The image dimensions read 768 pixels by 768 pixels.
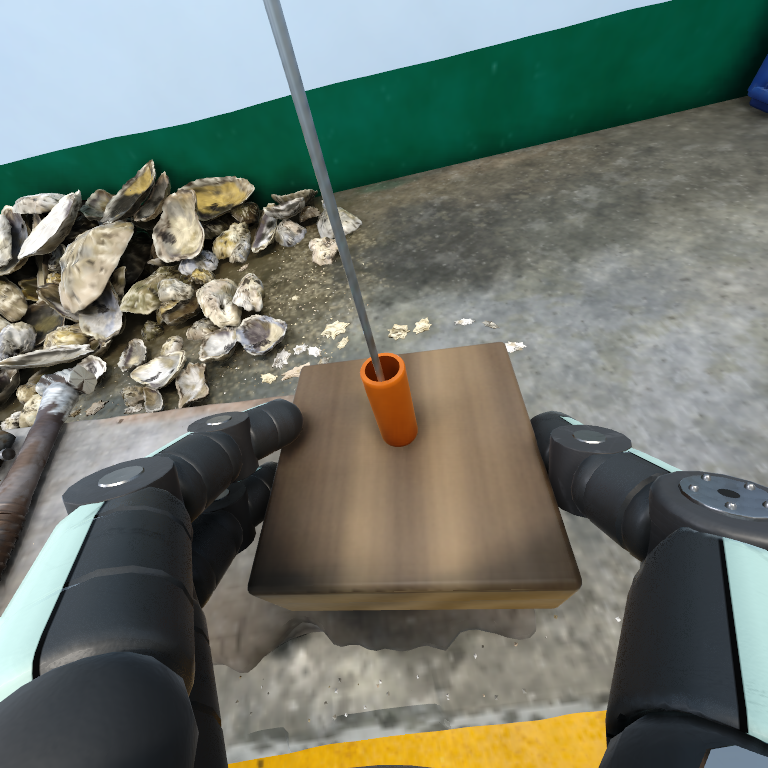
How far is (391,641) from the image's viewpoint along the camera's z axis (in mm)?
165

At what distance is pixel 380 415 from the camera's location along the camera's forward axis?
0.412 feet

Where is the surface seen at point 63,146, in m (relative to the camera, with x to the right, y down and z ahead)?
(-0.424, -0.314, 0.445)

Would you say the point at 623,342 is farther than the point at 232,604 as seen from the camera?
Yes

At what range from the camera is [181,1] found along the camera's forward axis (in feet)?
1.18

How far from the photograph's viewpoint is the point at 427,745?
467 millimetres

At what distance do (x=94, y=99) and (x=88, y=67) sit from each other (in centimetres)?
3.1

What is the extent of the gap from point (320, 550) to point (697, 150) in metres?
0.64

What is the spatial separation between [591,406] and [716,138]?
0.47 metres

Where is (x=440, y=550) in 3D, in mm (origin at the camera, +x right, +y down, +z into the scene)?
(19, 56, 112)

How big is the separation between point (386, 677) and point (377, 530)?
0.13 metres

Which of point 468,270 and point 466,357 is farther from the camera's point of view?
point 468,270

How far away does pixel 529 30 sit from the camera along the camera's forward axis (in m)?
0.41

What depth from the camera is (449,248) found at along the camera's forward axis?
0.40 metres

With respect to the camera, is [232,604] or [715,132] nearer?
[232,604]

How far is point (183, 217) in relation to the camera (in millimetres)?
455

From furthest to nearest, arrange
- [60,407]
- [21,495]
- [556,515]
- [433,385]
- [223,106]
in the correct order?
[223,106], [60,407], [21,495], [433,385], [556,515]

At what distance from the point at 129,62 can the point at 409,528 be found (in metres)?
0.59

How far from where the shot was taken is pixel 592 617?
0.19 metres

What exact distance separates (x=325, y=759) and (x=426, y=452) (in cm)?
61.5

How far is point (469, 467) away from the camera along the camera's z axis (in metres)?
0.13

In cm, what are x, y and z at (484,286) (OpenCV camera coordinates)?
(10.5, -10.2, 35.2)

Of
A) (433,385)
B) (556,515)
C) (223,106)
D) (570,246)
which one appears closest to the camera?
(556,515)
